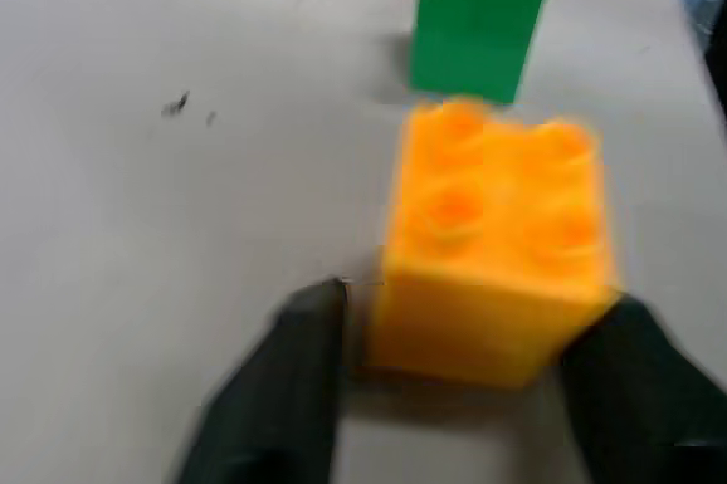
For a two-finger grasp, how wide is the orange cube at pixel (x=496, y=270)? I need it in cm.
3.6 cm
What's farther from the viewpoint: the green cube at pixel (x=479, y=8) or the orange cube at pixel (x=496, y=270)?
the green cube
